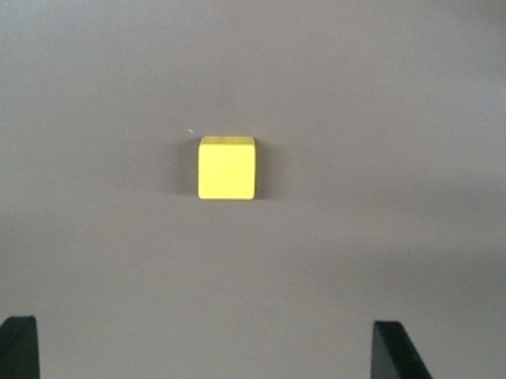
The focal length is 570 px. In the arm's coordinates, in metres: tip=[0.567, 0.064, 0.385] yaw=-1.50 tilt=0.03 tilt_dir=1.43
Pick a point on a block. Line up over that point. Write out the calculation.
Block: at (228, 168)
Going straight down, the gripper lands at: (244, 154)
Gap right in the picture ≈ -0.014 m
Gap up in the picture ≈ -0.012 m
Picture right, in the arm's axes = (cos(yaw), sin(yaw)) = (cos(-1.50), sin(-1.50)) = (0.071, -0.997)
Picture up, in the arm's axes = (-sin(yaw), cos(yaw)) = (0.997, 0.071)
Move = gap right · picture right + gap up · picture up = -0.014 · (0.071, -0.997) + (-0.012) · (0.997, 0.071) = (-0.013, 0.013) m
New position = tip + move = (0.567, 0.064) + (-0.013, 0.013) = (0.554, 0.077) m
Length of the move = √((-0.013)² + 0.013²) = 0.018 m
Lined up to begin with (within 0.02 m)? 0.018 < 0.02, so yes
